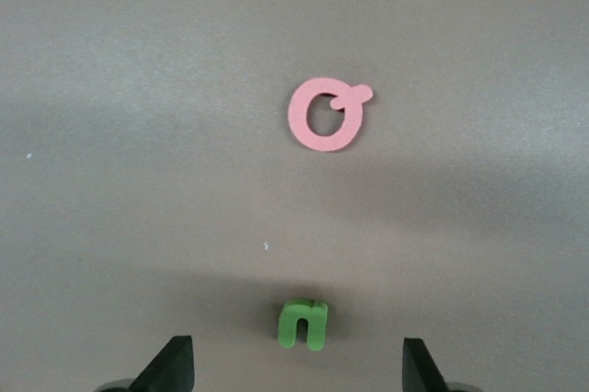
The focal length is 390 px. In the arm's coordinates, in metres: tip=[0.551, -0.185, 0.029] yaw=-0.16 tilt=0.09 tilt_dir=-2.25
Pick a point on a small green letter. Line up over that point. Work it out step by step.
Small green letter: pixel (301, 308)
Going straight down, the gripper lands at: (303, 331)
Offset right in the image ≈ 0.000 m
Offset up in the image ≈ 0.012 m
Image right, in the arm's axes = (cos(yaw), sin(yaw)) = (cos(-0.16), sin(-0.16)) = (0.987, -0.159)
Image up, in the arm's axes = (-sin(yaw), cos(yaw)) = (0.159, 0.987)
Move = offset right × image right + offset up × image up = 0.000 × (0.987, -0.159) + 0.012 × (0.159, 0.987) = (0.002, 0.012) m
Target = tip + move = (0.551, -0.185) + (0.002, 0.012) = (0.553, -0.173) m
Distance to move = √(0.002² + 0.012²) = 0.012 m
Lined up before the move (within 0.02 m)? 0.012 < 0.02, so yes
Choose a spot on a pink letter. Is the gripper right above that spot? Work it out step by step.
Pink letter: pixel (350, 98)
Going straight down, the gripper lands at: (303, 331)
Offset right in the image ≈ 0.025 m
Offset up in the image ≈ 0.111 m
Image right, in the arm's axes = (cos(yaw), sin(yaw)) = (cos(-0.16), sin(-0.16)) = (0.987, -0.159)
Image up, in the arm's axes = (-sin(yaw), cos(yaw)) = (0.159, 0.987)
Move = offset right × image right + offset up × image up = 0.025 × (0.987, -0.159) + 0.111 × (0.159, 0.987) = (0.042, 0.106) m
Target = tip + move = (0.551, -0.185) + (0.042, 0.106) = (0.593, -0.079) m
Distance to move = √(0.042² + 0.106²) = 0.114 m
Lined up (within 0.02 m)? 0.114 ≥ 0.02, so no
